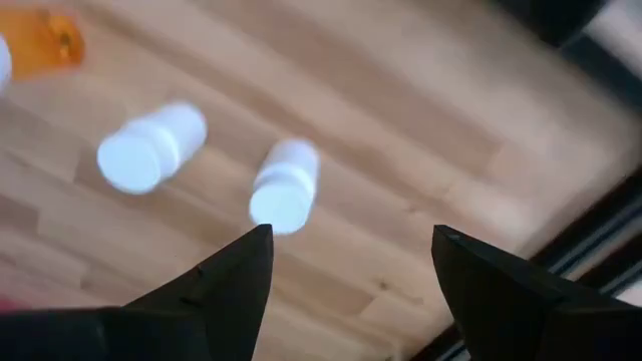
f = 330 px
Input: If the camera image were accidentally flipped horizontally once, which side of the gripper would the white cap at (145,150) be on, right or left?
Output: right
Input: A curtain is raised over the photo from its bottom edge. Which of the orange bottle at (43,45) or the white cap at (145,150) gets covered first?
Output: the white cap
Input: If the camera were pointing due south, would the orange bottle at (43,45) be west or east of the white cap at (145,150)?
Output: east
Input: In the camera's view, which way, left or right, should the orange bottle at (43,45) be pushed to move it toward the gripper?
Output: right
Input: If this photo were flipped upside down, would the orange bottle at (43,45) appear above the white cap at (145,150)?
Output: no
